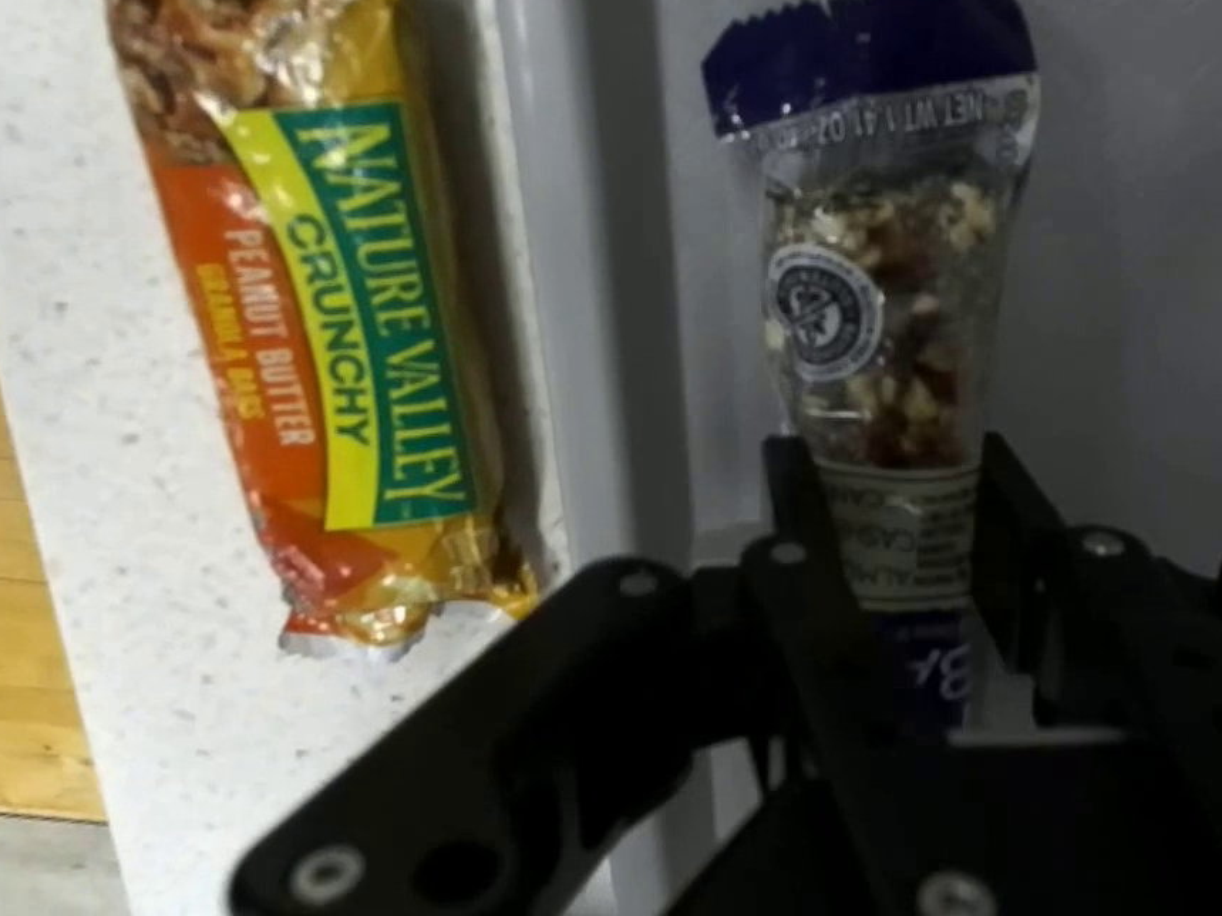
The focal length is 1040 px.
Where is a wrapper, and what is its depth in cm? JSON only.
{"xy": [262, 29], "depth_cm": 13.6}
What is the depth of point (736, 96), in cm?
14.4
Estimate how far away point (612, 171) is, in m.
0.151
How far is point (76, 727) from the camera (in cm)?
140.2
